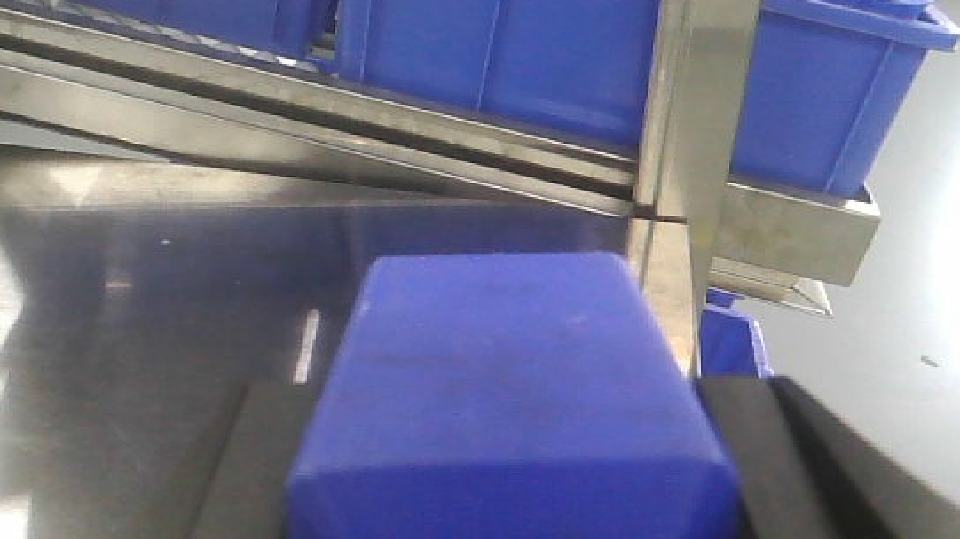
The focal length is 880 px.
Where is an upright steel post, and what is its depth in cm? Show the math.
Pixel: (716, 16)
Endpoints: (656, 37), (750, 55)
Apparent size = √((750 − 656)² + (55 − 37)²) = 96 px
Actual size ≈ 6.6 cm
Depth = focal length × actual size ÷ apparent size = 880 × 6.6 ÷ 96 = 60.5 cm
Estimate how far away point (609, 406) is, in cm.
8.6
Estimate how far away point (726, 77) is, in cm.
62.8
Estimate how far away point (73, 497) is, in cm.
40.5
